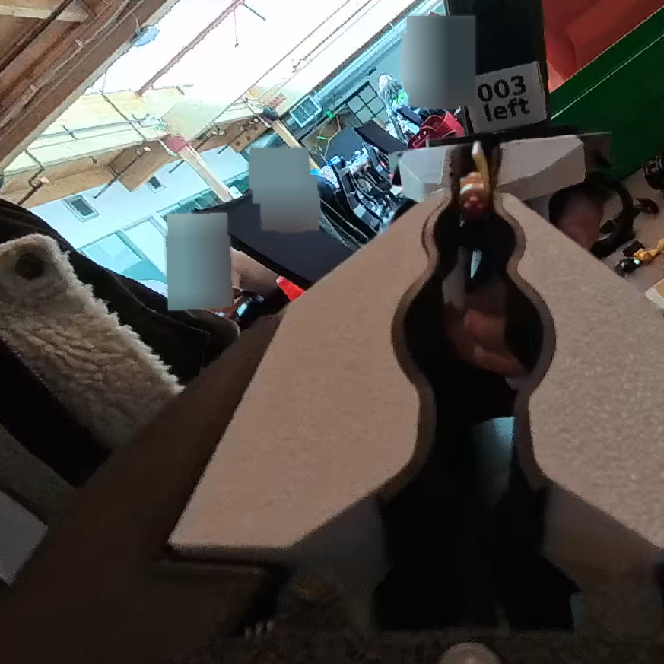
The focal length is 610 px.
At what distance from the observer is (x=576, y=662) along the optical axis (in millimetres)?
51

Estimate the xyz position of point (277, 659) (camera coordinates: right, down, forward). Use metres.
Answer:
(-0.003, 0.027, 0.057)

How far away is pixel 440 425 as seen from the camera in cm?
37.6

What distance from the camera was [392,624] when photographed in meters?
0.295

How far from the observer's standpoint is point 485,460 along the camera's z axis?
375 mm

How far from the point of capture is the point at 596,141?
20.0 cm

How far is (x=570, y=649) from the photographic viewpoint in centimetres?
5.2

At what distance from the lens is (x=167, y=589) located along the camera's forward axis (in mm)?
69

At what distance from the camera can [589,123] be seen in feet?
1.858

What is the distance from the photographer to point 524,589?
0.276 m
